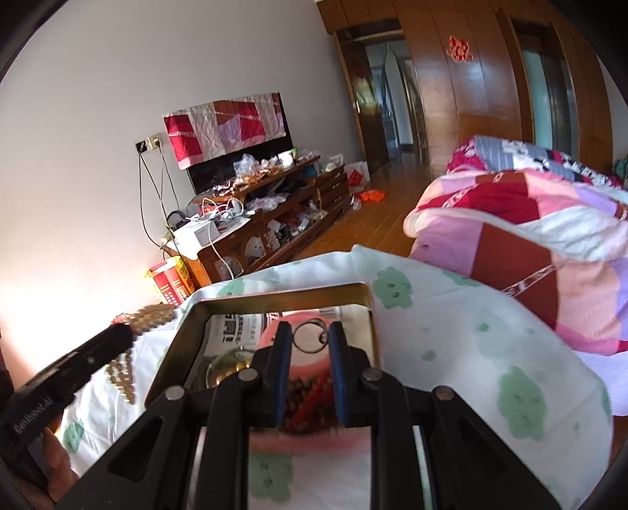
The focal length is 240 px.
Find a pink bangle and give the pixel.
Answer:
(271, 333)

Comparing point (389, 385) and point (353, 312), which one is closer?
point (389, 385)

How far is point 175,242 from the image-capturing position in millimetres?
1146

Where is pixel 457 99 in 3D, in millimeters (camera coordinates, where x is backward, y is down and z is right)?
(-1725, -1817, 1624)

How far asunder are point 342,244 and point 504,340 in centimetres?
143.6

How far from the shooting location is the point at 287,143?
168.7 centimetres

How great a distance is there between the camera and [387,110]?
3.115 m

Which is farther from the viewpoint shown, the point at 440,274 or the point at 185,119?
the point at 185,119

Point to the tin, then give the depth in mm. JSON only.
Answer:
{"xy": [274, 297], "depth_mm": 247}

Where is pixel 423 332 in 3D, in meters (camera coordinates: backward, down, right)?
(-0.203, 0.061, 0.111)

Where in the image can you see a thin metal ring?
[322,337]

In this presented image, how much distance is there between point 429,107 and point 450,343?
9.554 feet

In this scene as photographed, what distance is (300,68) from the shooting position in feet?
5.753

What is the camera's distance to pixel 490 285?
1.007 feet

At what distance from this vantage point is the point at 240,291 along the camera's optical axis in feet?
1.036

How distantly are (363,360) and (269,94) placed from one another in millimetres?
1907

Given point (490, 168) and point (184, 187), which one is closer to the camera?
point (490, 168)

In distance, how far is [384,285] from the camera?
26.7 centimetres

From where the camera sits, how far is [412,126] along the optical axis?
305.8cm

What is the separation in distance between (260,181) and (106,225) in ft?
3.078
